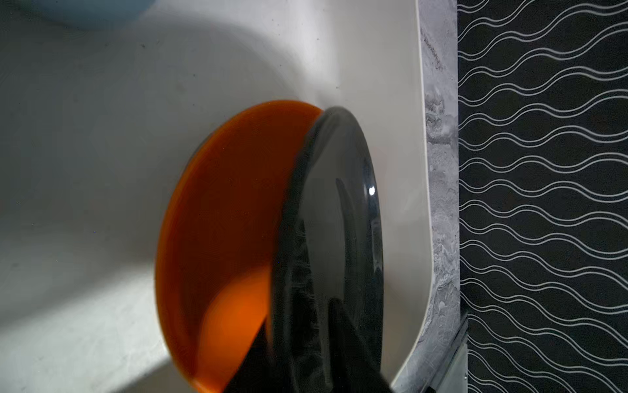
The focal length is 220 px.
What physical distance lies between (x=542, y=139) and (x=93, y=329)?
0.58 metres

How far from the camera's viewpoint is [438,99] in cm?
35.5

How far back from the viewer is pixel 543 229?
38.8 centimetres

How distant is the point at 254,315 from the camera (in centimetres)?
10.8

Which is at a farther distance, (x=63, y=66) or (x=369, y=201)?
(x=369, y=201)

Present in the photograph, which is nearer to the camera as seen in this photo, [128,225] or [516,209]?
[128,225]

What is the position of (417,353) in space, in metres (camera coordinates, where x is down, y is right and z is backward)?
(0.244, 0.167, -0.339)

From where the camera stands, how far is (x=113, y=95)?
0.10 metres

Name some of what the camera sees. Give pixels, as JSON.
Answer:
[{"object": "orange plate", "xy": [224, 221]}]

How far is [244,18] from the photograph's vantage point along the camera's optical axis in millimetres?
137

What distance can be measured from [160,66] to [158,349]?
13.9 cm

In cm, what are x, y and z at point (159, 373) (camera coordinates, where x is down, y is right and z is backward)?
(9.5, -8.1, -11.8)

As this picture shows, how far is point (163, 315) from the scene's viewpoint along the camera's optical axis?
0.267ft

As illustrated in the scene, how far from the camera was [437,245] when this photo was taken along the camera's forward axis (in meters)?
0.38

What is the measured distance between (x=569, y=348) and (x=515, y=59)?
48.0 centimetres

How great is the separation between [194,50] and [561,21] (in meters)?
0.54

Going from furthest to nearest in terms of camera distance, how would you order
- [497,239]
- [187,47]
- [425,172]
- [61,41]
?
[497,239] → [425,172] → [187,47] → [61,41]

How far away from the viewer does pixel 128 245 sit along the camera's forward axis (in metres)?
0.11
